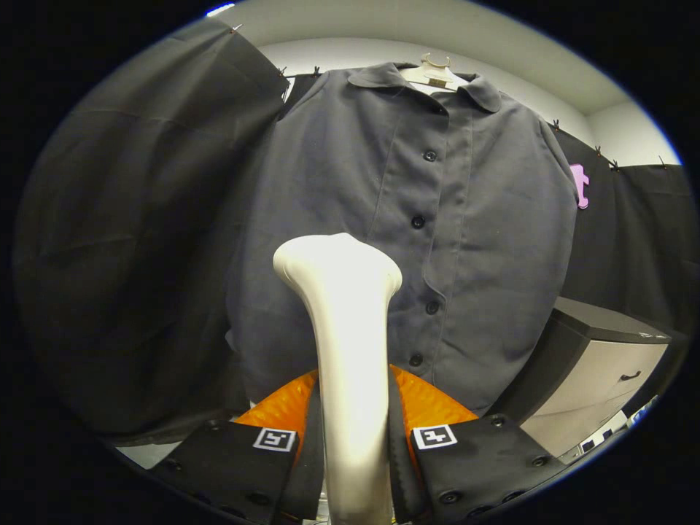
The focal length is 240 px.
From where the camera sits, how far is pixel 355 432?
78 millimetres

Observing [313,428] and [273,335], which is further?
[273,335]

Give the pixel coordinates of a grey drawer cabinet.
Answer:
[603,368]

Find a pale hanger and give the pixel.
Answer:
(432, 73)

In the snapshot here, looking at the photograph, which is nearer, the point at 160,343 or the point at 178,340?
the point at 160,343

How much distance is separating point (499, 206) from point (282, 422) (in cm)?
33.2

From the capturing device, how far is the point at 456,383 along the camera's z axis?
0.827 ft

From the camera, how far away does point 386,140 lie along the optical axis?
0.279 metres

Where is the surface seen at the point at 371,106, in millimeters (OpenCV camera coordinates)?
(29, -264, 280)

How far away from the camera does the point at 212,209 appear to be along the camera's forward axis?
73.4 centimetres

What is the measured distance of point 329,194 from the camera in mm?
280

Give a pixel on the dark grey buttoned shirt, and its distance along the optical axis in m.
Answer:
[467,240], 0.267 m

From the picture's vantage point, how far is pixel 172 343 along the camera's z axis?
0.629 m

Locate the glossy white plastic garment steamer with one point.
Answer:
[348, 343]

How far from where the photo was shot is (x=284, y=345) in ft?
0.823

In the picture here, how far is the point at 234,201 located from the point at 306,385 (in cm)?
91.3

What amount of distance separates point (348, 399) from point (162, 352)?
86.8cm

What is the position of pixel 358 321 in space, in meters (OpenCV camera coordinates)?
(0.004, 0.034, 0.118)

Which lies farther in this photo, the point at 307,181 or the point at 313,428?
the point at 307,181

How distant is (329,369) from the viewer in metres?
0.105

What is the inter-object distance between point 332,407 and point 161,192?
2.426 feet
